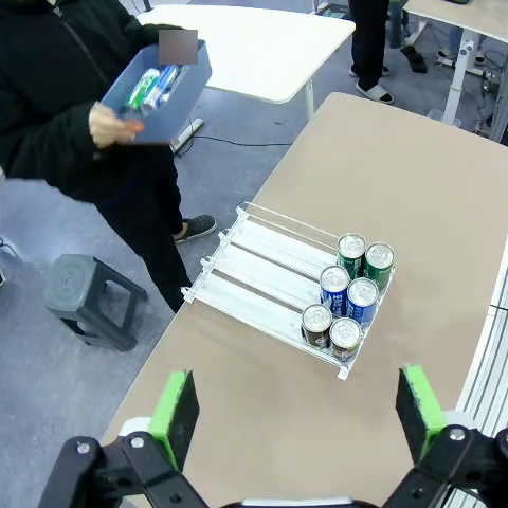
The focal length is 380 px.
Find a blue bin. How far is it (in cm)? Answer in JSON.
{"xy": [163, 122], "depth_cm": 69.1}
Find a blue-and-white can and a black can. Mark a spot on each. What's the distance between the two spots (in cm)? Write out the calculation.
Blue-and-white can: pixel (334, 279), depth ≈ 63.9 cm
Black can: pixel (315, 318), depth ≈ 62.7 cm
Offset in the image plane ≈ 7.1 cm
Depth offset = 63.9 − 62.7 = 1.2 cm
Straight-line distance = √(offset in the image plane² + depth offset²) = √(7.1² + 1.2²) = 7.2 cm
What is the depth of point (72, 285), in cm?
138.5
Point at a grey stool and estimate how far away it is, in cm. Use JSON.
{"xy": [74, 290], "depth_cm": 137.2}
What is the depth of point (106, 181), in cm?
82.4
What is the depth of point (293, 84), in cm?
113.5
